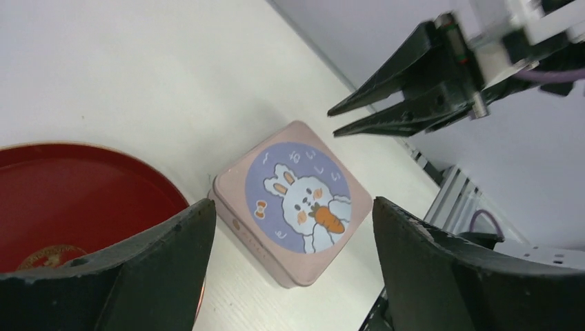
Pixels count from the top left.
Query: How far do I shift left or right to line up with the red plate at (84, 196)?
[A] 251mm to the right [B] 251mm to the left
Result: [B]
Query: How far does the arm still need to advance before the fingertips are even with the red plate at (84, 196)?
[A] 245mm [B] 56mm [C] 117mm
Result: [C]
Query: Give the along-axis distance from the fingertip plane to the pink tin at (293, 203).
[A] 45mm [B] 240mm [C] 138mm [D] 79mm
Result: [C]
